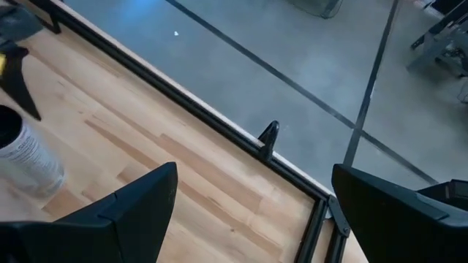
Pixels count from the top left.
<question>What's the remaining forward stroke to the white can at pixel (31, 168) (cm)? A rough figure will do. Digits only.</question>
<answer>14</answer>
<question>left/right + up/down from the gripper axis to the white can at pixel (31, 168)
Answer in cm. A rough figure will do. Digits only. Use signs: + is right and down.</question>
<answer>[-25, 8]</answer>
